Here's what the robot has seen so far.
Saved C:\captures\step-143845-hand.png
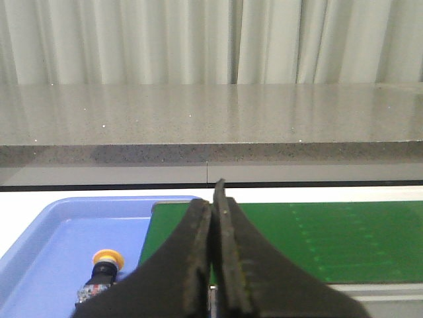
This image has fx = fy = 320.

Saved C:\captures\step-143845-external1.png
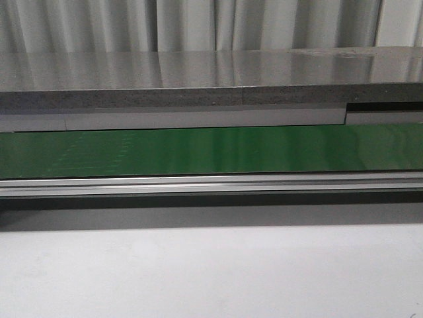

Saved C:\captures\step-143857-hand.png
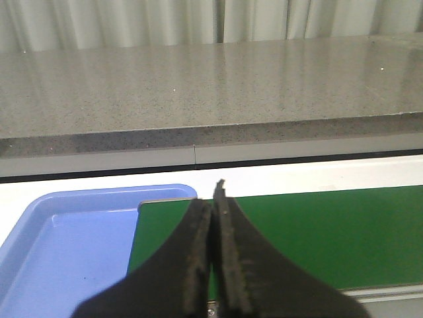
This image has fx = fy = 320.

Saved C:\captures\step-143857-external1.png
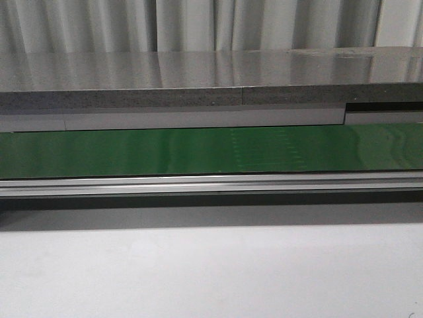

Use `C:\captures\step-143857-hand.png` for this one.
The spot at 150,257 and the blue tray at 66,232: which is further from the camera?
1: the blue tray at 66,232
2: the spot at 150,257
1

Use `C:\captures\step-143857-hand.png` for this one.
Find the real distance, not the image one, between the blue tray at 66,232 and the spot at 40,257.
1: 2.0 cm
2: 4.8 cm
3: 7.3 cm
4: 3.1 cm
2

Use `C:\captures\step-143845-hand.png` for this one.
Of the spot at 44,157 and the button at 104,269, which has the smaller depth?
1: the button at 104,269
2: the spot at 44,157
1

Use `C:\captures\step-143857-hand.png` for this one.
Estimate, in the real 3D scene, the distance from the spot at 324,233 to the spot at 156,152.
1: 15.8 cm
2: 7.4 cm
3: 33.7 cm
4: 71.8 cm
3

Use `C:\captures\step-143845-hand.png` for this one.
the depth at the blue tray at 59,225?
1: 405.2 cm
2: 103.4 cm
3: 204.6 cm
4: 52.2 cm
4

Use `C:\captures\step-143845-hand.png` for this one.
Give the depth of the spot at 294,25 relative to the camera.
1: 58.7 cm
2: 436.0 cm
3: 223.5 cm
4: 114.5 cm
4

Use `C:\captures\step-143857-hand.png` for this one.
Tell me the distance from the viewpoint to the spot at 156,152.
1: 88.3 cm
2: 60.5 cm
2

